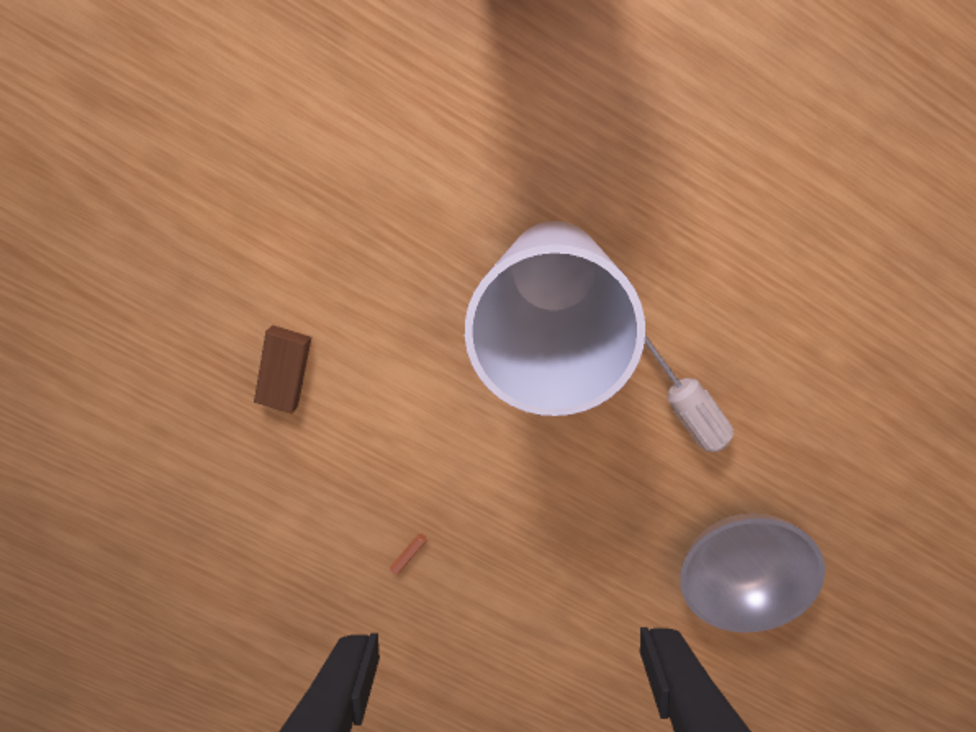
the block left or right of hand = left
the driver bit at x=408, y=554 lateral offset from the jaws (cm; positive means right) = -5.7
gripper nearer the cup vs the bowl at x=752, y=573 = cup
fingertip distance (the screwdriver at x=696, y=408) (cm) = 25.5
